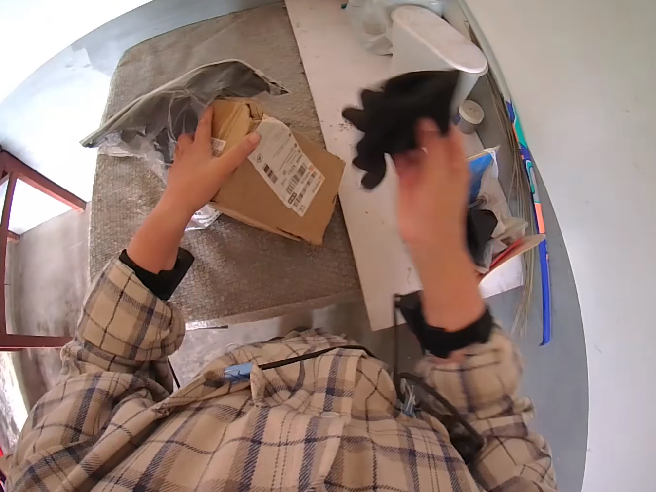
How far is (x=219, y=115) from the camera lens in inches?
13.98

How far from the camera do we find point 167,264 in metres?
0.29

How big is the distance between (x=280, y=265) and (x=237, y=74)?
32.4 centimetres

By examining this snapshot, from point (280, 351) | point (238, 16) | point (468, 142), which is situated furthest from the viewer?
point (238, 16)

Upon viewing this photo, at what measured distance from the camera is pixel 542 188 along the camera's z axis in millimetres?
432

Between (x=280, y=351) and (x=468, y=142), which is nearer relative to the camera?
(x=280, y=351)

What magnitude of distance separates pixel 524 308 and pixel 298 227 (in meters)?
0.48

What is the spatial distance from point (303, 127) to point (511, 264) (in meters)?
0.51

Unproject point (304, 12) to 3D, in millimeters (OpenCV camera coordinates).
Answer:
(-67, -689, 689)

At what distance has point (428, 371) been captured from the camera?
27.7 cm

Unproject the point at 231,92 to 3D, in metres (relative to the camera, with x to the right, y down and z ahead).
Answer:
(-0.138, -0.221, 0.377)

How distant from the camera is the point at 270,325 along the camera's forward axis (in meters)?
1.31

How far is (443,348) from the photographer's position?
0.28m

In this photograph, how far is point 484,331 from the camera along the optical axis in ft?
0.81

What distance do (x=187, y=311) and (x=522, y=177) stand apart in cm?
67.2

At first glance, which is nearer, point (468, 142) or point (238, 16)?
point (468, 142)

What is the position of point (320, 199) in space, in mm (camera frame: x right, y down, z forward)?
(-12, -72, 460)

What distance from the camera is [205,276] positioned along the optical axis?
20.36 inches

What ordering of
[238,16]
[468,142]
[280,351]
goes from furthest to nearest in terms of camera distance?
[238,16] > [468,142] > [280,351]

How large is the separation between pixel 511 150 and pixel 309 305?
0.48m

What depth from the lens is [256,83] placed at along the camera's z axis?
1.271ft

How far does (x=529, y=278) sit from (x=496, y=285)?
0.08 m
